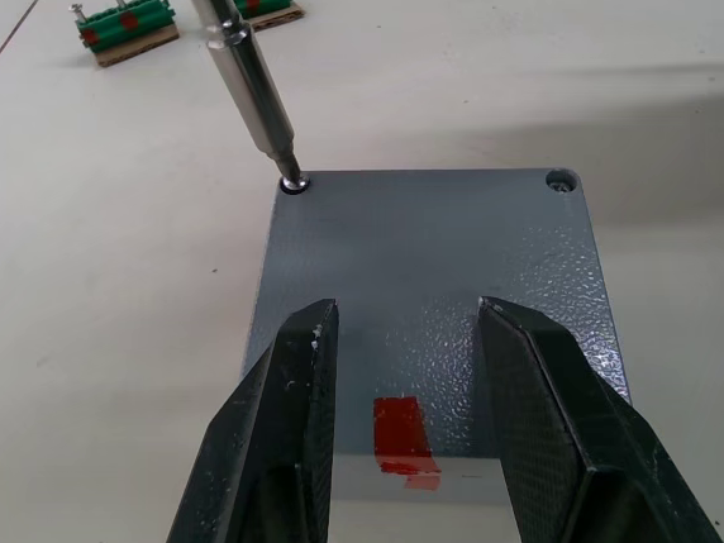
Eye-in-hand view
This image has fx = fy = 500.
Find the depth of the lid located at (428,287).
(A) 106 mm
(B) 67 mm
A
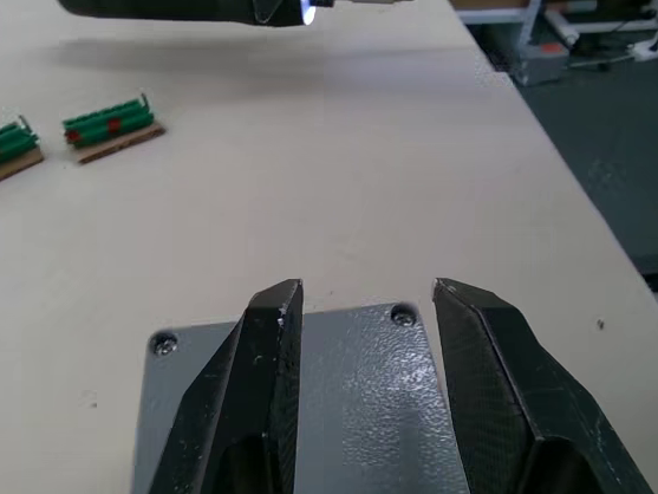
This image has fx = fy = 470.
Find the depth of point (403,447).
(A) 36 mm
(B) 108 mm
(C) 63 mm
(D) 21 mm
B
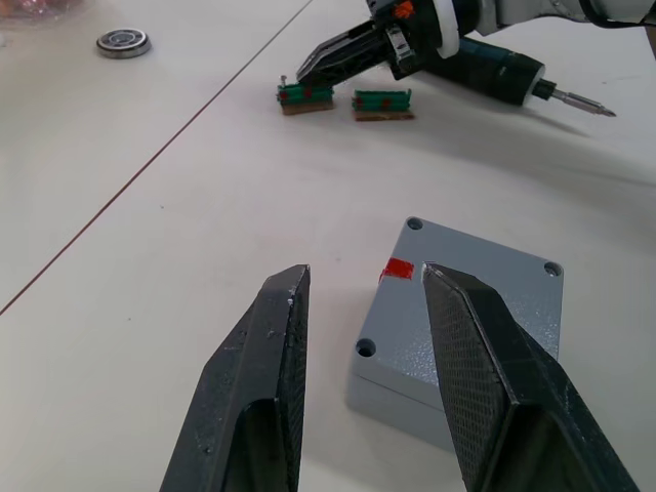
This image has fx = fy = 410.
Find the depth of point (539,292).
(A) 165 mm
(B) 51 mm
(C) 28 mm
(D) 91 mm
A
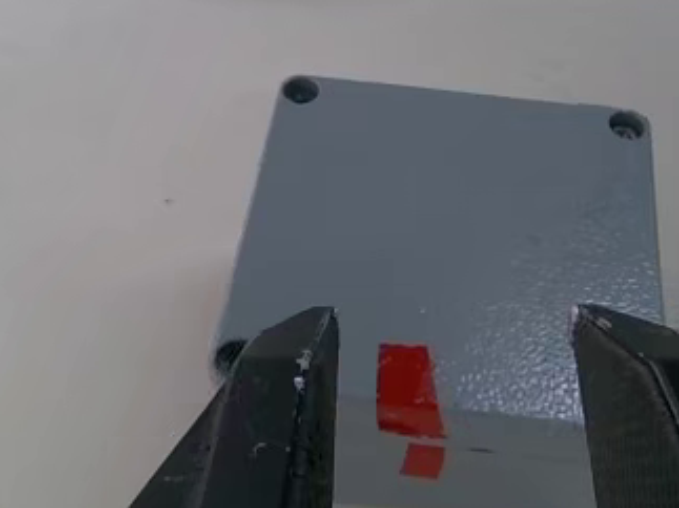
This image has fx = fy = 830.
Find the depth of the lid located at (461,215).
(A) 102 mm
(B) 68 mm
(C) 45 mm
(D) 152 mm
D
